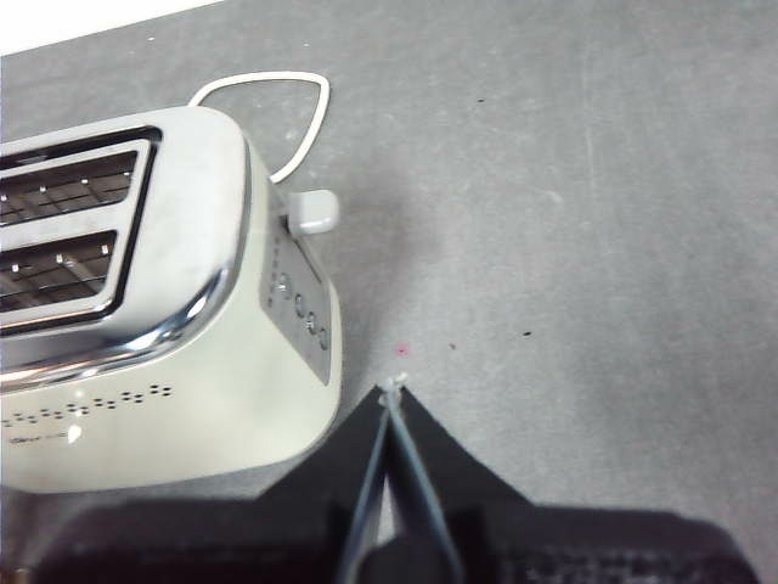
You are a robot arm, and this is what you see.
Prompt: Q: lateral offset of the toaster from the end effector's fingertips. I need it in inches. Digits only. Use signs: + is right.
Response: -3.6

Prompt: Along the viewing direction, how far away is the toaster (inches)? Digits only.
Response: 8.7

